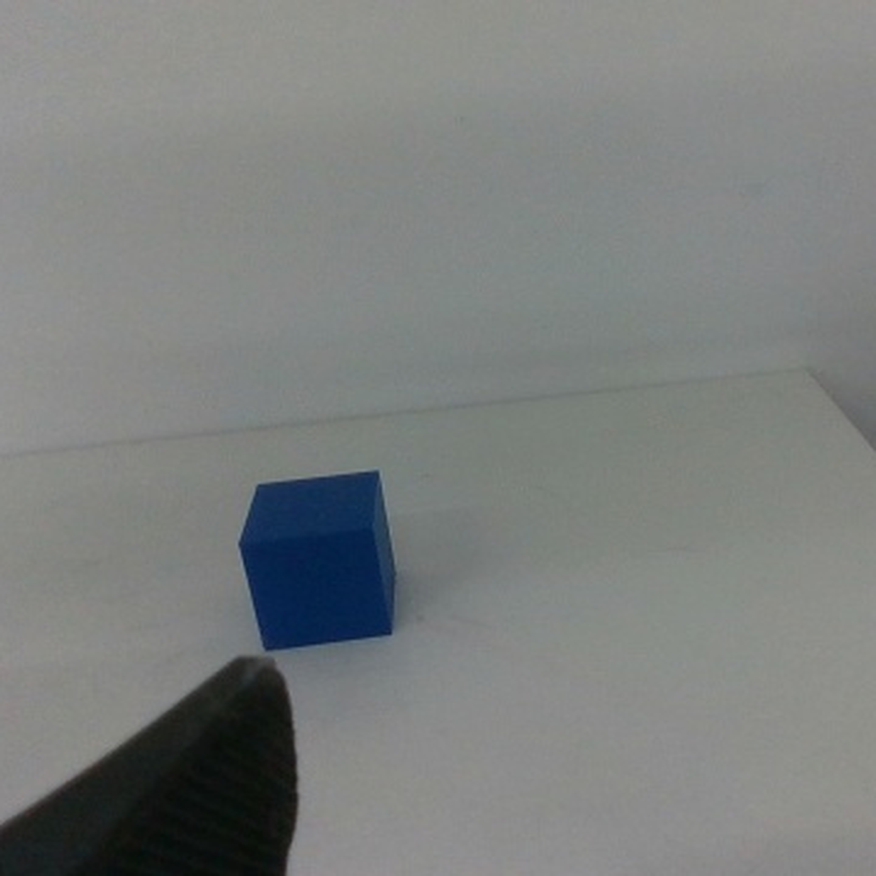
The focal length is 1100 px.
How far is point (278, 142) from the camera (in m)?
0.59
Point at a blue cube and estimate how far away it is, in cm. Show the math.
Pixel: (319, 560)
Endpoints: (307, 480), (328, 644)
Size in the image = √((328 − 307)² + (644 − 480)²) = 165 px
True size ≈ 6.9 cm
Depth = focal length × true size / size in the image = 1100 × 6.9 / 165 = 46.0 cm
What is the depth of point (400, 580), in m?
0.49
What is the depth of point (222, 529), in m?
0.55
